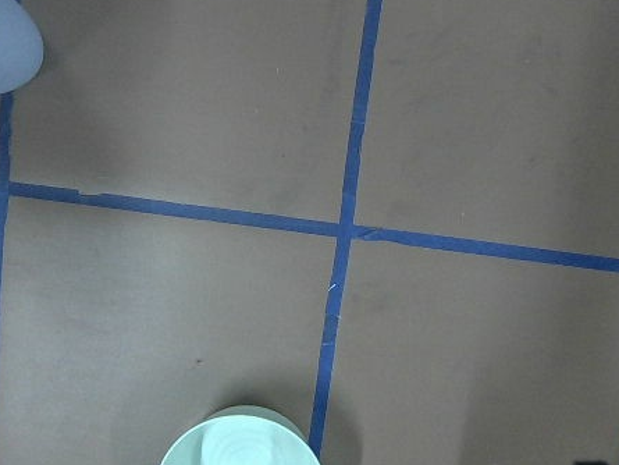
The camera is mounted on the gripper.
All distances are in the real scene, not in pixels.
line length the point at (x=408, y=231) to the point at (x=532, y=70): 0.138 meters
sensor-to-point at (x=391, y=13) distance: 0.437 meters
the point at (x=532, y=70) z distance from camera: 0.440 meters
the point at (x=408, y=231) depth estimate: 0.458 meters
the point at (x=125, y=134) camera depth: 0.453 meters
dist the point at (x=125, y=134) to the point at (x=102, y=372): 0.175 meters
d(the point at (x=391, y=13), the point at (x=584, y=288)): 0.237 meters
the point at (x=99, y=114) distance from lens: 0.452 meters
